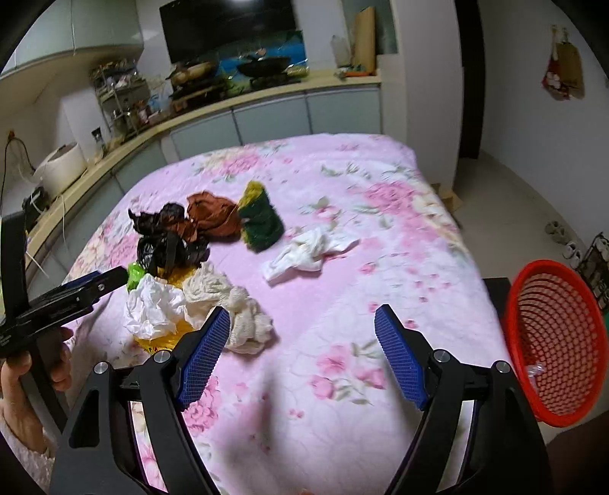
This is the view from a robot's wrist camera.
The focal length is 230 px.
camera depth of point [232, 301] = 0.15 m.
camera depth of point [162, 203] = 0.39 m.
camera depth of point [490, 169] = 1.57 m.
camera depth of point [258, 167] = 0.40 m.
camera depth of point [186, 265] = 0.22 m.
camera depth of point [275, 342] = 0.17 m.
point [322, 186] distance from lens = 0.32 m.
